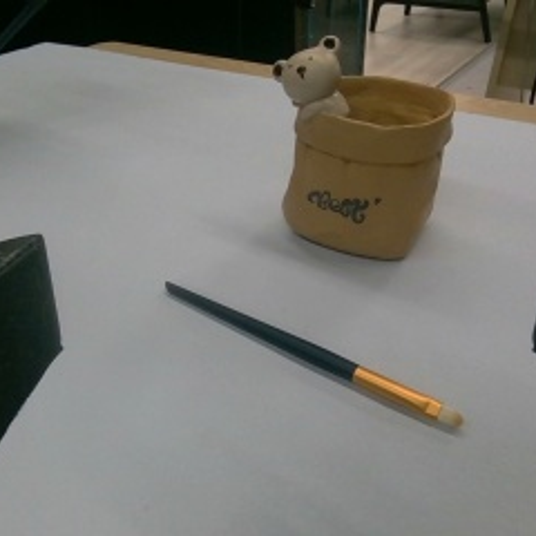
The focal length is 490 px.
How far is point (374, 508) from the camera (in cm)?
16.0
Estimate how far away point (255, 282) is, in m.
0.255
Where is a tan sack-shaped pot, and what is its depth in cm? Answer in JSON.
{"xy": [369, 168], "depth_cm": 23.1}
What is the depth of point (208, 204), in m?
0.322
